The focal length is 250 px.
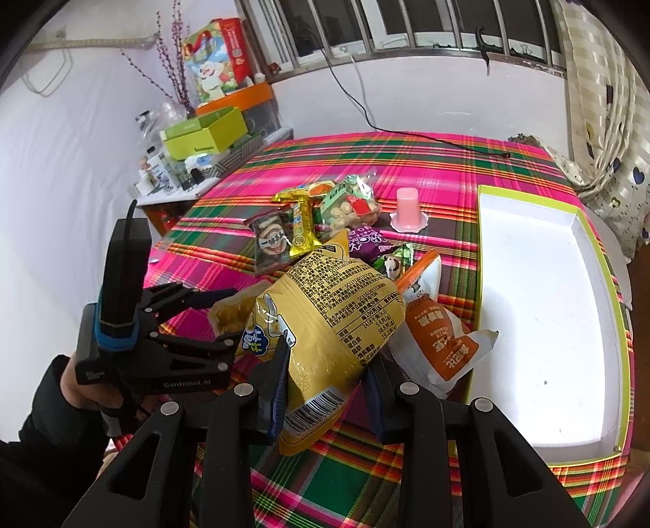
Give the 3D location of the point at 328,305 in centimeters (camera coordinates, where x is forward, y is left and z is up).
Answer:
(9.9, -0.2, -1.2)

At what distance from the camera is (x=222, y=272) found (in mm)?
308

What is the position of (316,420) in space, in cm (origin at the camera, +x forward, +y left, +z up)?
(9.1, 0.3, -6.0)

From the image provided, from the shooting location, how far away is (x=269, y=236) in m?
0.303

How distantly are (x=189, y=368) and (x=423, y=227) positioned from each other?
26.6cm

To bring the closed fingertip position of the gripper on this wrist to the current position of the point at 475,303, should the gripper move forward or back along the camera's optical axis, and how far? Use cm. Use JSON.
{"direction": "forward", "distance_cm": 5.9}

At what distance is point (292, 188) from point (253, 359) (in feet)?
0.844

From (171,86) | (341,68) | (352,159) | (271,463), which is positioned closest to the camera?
(271,463)

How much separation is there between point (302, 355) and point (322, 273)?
1.43 inches

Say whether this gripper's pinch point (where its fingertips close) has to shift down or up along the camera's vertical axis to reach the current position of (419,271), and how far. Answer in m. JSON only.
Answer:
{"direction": "up", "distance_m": 0.040}

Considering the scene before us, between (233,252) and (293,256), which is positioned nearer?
(293,256)

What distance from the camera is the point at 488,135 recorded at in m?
0.539

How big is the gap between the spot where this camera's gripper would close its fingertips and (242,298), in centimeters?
13.3

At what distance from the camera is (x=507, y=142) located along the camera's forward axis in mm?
388

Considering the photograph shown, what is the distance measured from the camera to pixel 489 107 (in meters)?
0.474

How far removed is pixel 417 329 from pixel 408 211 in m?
0.168

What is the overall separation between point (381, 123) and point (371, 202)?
2.076 ft

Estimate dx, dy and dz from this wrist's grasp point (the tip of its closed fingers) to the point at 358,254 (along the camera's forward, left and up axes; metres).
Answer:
(0.087, -0.028, 0.055)

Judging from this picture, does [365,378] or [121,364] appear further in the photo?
[121,364]

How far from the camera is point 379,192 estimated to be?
1.114 feet

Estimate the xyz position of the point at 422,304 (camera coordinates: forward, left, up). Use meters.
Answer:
(0.135, -0.057, -0.016)

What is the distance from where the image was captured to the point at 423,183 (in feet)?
1.087

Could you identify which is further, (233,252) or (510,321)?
(233,252)

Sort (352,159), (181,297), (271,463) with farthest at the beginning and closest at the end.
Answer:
(352,159) → (181,297) → (271,463)

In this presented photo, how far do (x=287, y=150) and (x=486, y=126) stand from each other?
23.30 inches

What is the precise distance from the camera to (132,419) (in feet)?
0.502

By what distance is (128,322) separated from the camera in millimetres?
121
